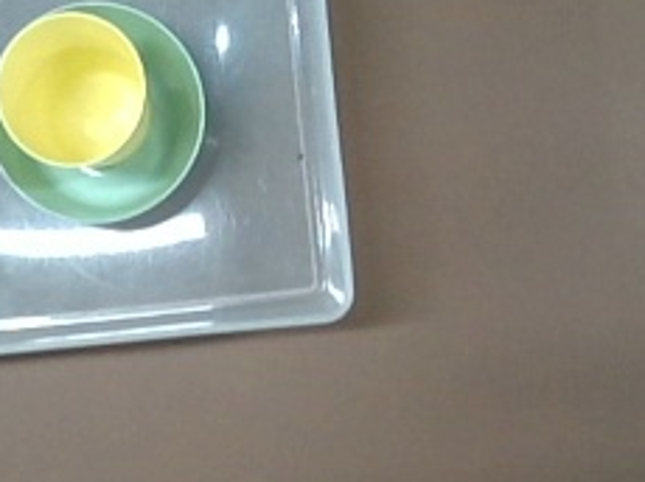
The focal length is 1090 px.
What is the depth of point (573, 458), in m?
0.65
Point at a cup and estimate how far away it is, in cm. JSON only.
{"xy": [68, 88], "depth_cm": 55.2}
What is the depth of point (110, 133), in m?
0.55
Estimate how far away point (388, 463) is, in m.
0.65
